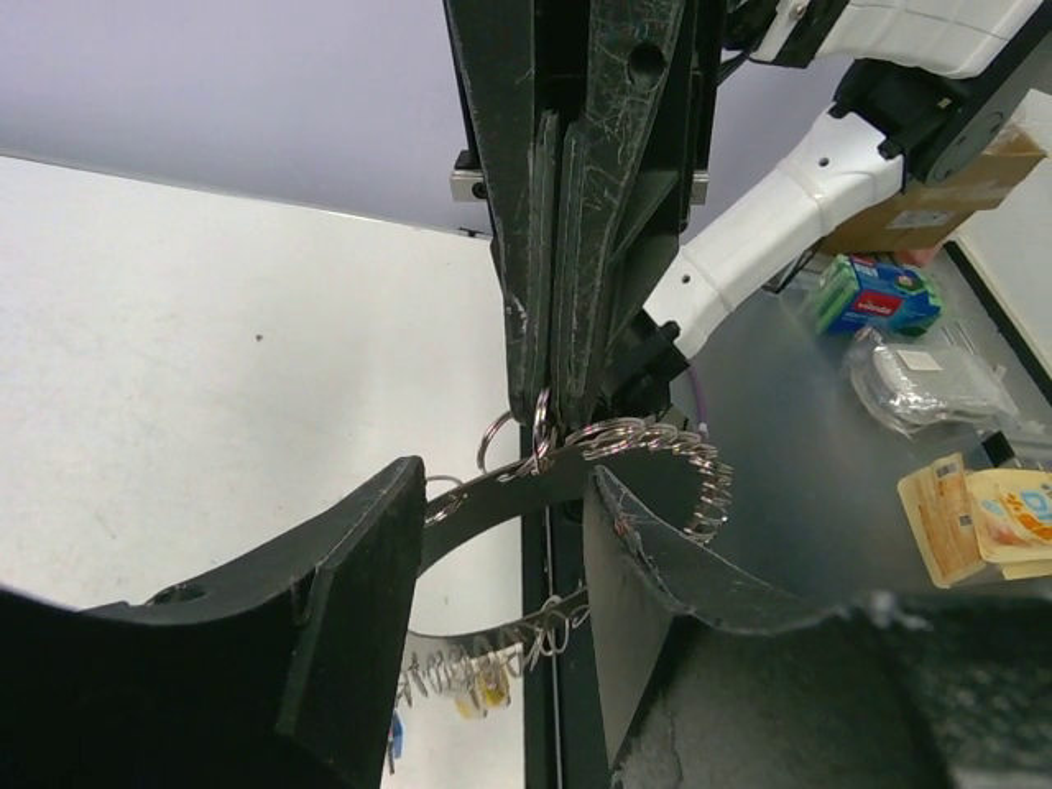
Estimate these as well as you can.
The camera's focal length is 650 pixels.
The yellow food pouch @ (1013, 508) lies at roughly 58.0 centimeters from the camera.
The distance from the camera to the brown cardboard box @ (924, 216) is 90.1 centimeters.
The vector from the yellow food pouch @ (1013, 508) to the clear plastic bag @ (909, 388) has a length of 14.2 centimeters.
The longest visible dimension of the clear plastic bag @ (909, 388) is 17.5 centimeters.
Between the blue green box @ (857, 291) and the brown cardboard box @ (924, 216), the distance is 30.2 centimeters.
